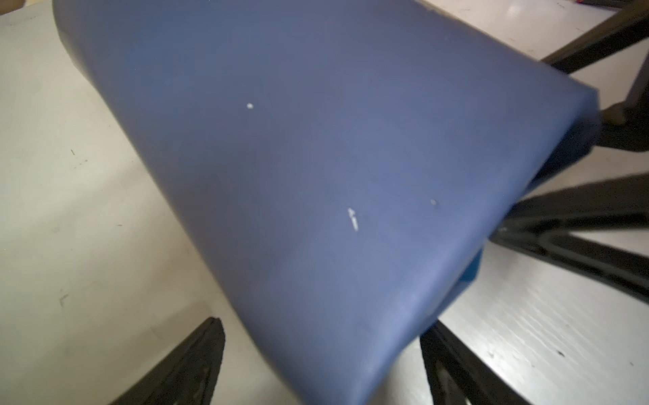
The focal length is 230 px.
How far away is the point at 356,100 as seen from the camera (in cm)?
7.9

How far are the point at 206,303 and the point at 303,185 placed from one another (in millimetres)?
92

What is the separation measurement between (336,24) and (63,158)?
0.20m

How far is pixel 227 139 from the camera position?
7.7 cm

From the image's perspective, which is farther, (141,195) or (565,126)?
(141,195)

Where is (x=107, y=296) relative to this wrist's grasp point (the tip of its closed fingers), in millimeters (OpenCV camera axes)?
(-115, -3, 27)

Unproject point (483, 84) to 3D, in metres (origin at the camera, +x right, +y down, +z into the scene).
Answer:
(0.056, -0.039, 0.080)

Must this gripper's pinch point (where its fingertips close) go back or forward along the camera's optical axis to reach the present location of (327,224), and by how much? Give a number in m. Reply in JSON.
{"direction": "back", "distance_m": 0.027}

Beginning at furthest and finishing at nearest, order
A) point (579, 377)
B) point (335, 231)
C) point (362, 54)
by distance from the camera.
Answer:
point (579, 377)
point (362, 54)
point (335, 231)

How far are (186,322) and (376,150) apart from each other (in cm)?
12.2

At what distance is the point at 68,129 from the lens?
169 mm

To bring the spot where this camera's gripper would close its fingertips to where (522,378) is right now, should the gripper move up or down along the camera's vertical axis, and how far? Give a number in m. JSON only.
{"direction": "down", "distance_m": 0.029}

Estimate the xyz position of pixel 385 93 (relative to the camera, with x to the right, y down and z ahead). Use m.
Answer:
(0.021, -0.035, 0.079)

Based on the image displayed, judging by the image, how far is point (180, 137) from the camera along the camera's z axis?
0.08 meters

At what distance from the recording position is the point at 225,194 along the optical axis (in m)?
0.07

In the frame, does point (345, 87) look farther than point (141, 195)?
No

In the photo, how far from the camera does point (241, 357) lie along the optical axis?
11.1 centimetres

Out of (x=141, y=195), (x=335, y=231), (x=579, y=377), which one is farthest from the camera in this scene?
(x=141, y=195)

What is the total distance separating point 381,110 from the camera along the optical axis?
0.250ft

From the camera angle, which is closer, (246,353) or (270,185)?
(270,185)

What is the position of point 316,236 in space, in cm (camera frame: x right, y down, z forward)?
(-0.2, 0.9, 6.6)

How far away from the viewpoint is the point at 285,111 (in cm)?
8.3

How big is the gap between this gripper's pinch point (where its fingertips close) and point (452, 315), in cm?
7.4

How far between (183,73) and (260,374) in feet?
0.42

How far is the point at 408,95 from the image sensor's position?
3.08 inches

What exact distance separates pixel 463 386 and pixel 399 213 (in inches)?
2.04

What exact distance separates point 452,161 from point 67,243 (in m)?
0.20
